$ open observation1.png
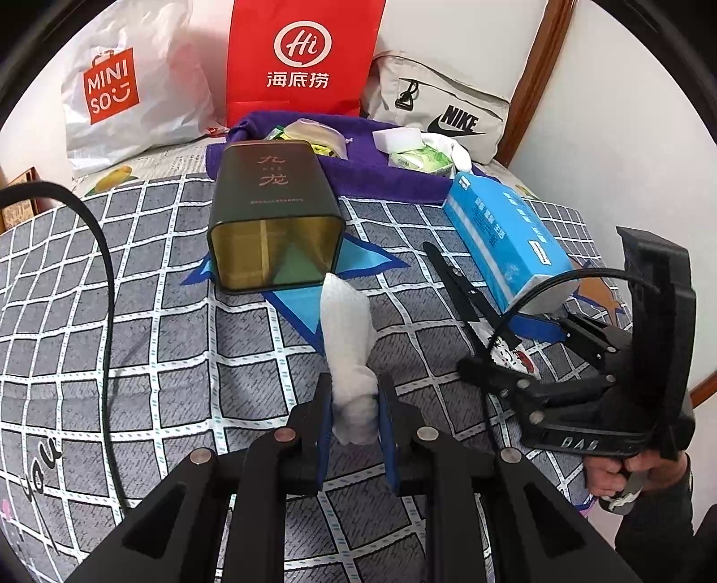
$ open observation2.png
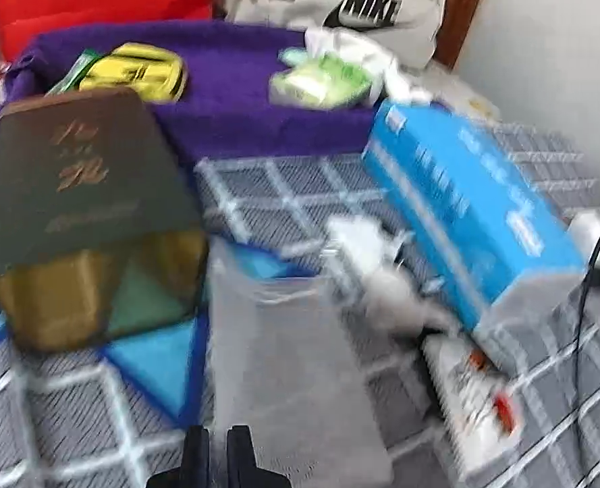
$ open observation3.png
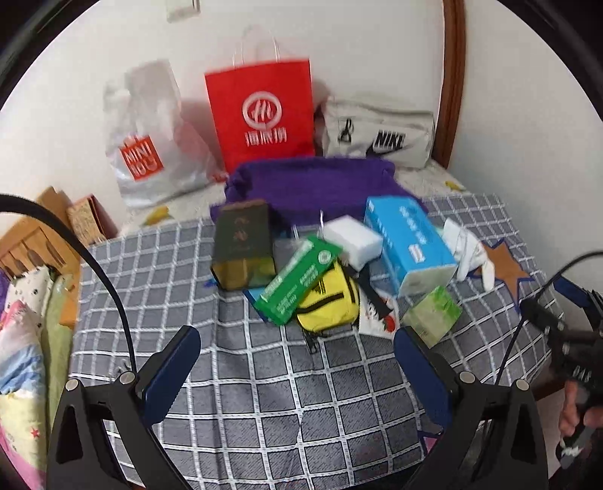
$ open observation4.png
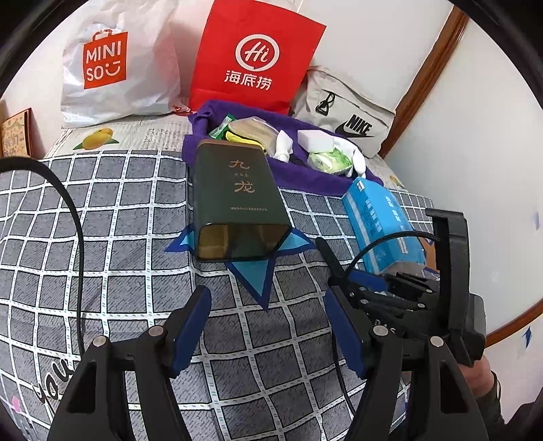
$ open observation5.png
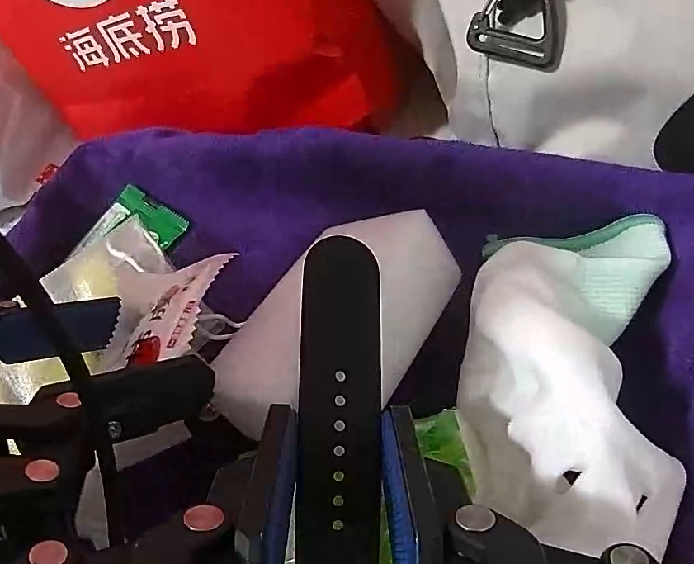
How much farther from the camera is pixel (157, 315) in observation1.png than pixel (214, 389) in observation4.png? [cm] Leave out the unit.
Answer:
2.4
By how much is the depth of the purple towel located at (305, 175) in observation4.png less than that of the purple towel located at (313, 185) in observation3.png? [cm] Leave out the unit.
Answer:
19.1
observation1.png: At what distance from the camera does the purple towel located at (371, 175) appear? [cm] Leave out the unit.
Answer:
25.2
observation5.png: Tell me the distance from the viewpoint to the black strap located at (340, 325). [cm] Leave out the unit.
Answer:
13.1
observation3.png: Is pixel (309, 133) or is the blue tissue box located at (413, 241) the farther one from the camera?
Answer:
pixel (309, 133)
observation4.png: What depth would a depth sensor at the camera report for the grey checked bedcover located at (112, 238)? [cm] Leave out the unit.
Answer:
16.5
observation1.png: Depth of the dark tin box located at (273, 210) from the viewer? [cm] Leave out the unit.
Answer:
13.9
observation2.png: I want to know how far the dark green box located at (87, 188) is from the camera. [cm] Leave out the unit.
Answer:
13.5
